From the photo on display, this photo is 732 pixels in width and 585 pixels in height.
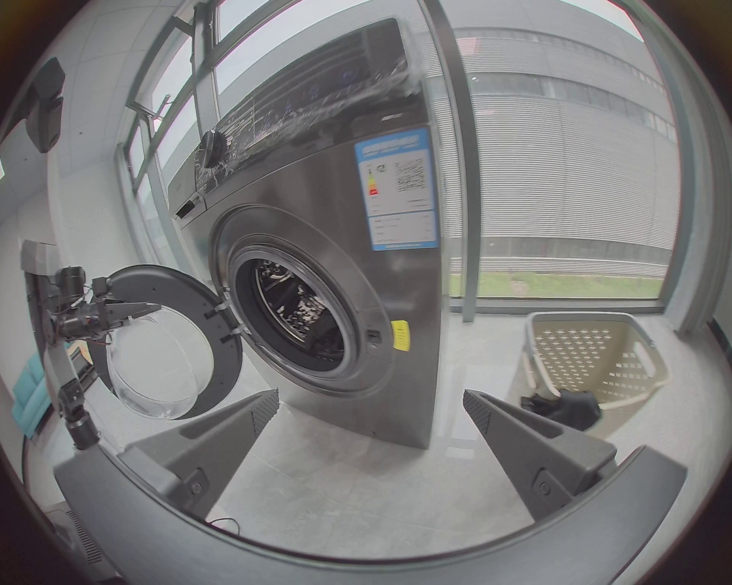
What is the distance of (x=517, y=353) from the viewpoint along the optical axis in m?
0.682

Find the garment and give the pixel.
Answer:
(567,407)

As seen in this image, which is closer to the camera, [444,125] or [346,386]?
[346,386]

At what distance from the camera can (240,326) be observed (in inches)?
18.18

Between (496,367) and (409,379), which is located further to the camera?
(496,367)

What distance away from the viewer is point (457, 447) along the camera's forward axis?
0.453 meters

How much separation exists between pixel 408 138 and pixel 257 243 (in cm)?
26.7

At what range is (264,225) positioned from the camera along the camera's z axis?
26.2 centimetres

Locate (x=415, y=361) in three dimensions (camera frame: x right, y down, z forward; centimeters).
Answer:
(7.3, 10.3, 27.8)

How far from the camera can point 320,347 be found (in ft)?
1.590

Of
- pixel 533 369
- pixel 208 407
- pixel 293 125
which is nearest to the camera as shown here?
pixel 293 125

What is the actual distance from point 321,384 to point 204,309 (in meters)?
0.338

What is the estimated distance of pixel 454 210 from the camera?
761 mm

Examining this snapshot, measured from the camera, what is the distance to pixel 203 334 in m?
0.396

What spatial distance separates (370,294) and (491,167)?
0.835 meters

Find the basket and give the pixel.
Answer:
(603, 342)

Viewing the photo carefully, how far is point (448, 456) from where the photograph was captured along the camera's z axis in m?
0.438

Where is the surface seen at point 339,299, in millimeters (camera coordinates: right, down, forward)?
(-38, 12, 284)

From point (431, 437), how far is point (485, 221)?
86.1 centimetres
